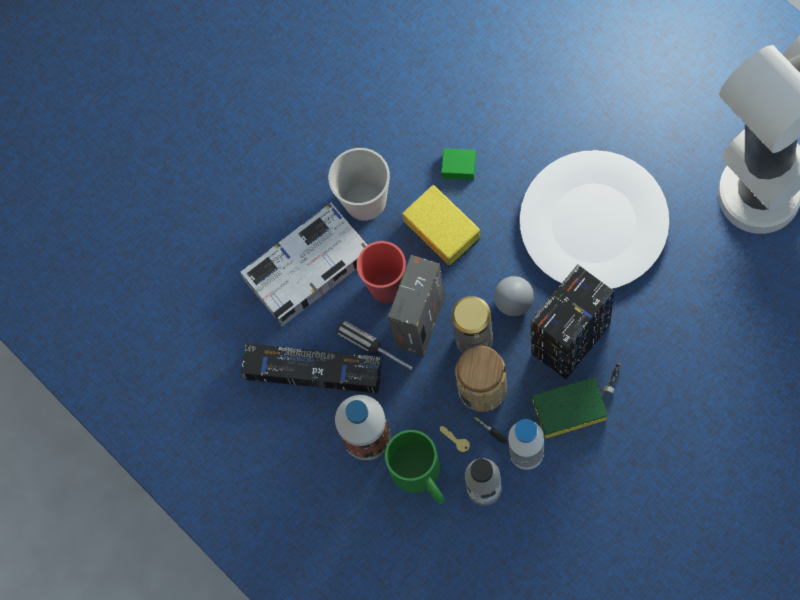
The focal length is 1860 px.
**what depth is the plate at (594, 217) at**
2.69 meters or so.

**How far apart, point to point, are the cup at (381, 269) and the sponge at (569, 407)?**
Somewhere around 0.34 meters.

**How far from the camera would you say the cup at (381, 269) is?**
Close to 2.68 meters.

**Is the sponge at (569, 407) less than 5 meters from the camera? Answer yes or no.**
Yes.

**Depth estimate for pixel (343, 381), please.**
Close to 2.61 meters.

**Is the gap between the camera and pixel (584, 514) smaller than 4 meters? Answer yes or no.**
Yes.

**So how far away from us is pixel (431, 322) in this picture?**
Pixel (431, 322) sits about 2.63 meters away.

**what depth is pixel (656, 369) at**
It's about 2.63 meters away.

